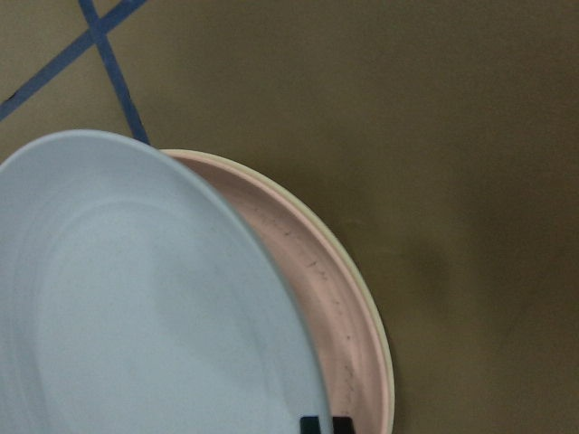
(1) So which is further, pixel 561,273 or pixel 218,70?
Solution: Pixel 218,70 sits farther back.
(2) Which is at a greater distance from the camera, pixel 44,269 or pixel 554,239?
Solution: Pixel 44,269 is the more distant one.
(3) camera to pixel 173,224 distance pls
A rough figure will do.
Solution: Roughly 0.18m from the viewpoint.
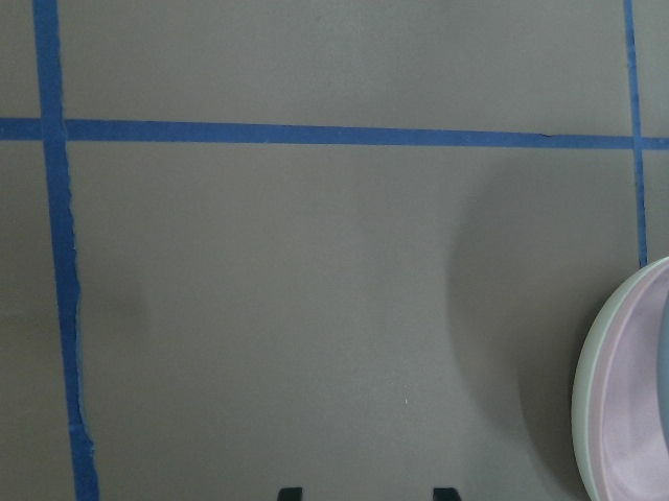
(4) So which is further, pixel 435,453 or pixel 665,55?
Solution: Pixel 665,55 sits farther back.
(5) Which is at a greater distance from the camera, pixel 67,471 or pixel 375,419?
Solution: Pixel 375,419 is the more distant one.
(6) camera to pixel 469,216 distance pls
A rough figure will do.
Solution: Roughly 0.31m from the viewpoint.
